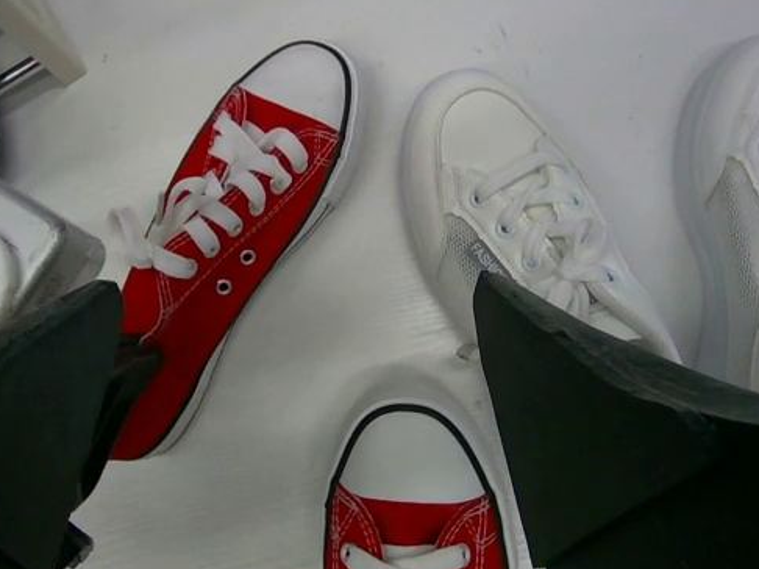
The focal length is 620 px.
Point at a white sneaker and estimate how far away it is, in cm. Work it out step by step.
Position in the image: (495, 199)
Edge pixels: (436, 288), (592, 200)
Size in the image = sqrt((592 - 436)^2 + (288 - 200)^2) = 179 px
Actual size ≈ 8.4 cm
Depth = focal length * actual size / size in the image = 620 * 8.4 / 179 = 29.1 cm
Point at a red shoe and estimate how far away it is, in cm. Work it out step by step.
Position in the image: (413, 505)
Edge pixels: (330, 487), (491, 487)
Size in the image = 491 - 330 = 161 px
Actual size ≈ 7.3 cm
Depth = focal length * actual size / size in the image = 620 * 7.3 / 161 = 28.1 cm
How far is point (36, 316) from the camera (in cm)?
11.6
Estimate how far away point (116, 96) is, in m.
0.396
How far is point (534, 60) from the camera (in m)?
0.361
